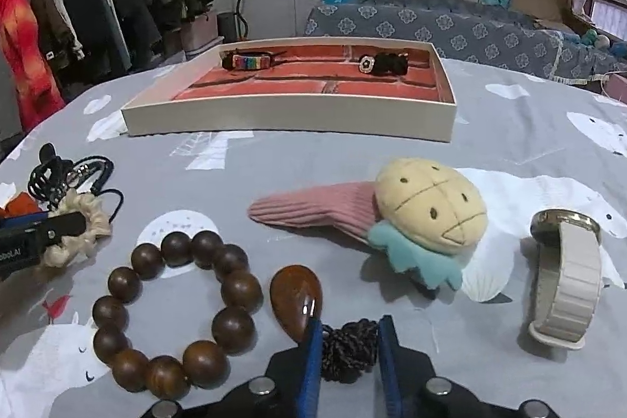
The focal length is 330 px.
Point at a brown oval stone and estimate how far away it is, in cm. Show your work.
Position in the image: (296, 295)
Endpoints: (273, 309), (322, 296)
Size in pixels = √((322 - 273)² + (309 - 296)²) = 51 px
True size ≈ 2.3 cm
Distance = focal length · true size / size in pixels = 330 · 2.3 / 51 = 14.9 cm
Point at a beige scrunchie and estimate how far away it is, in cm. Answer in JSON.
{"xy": [83, 243], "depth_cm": 16.3}
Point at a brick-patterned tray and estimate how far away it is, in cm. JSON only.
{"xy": [322, 69], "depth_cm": 38.4}
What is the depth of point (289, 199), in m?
0.184
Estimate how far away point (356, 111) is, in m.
0.244
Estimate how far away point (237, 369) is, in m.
0.126
